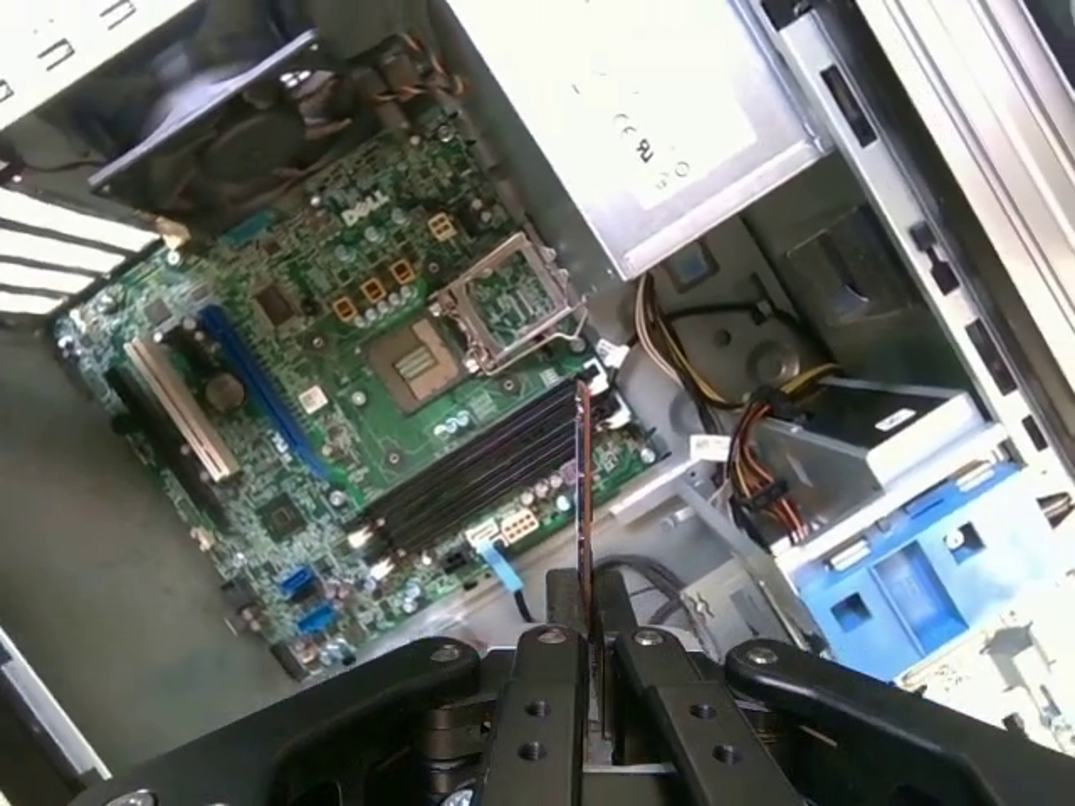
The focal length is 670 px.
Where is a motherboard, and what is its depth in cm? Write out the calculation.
Pixel: (341, 378)
Opposite edges: (181, 514), (564, 274)
Span in the image = sqrt((564 - 181)^2 + (514 - 274)^2) = 452 px
True span ≈ 25.0 cm
Depth = focal length * true span / span in the image = 670 * 25.0 / 452 = 37.1 cm
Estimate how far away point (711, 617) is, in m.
0.332
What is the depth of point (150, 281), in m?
0.357
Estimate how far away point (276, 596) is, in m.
0.374
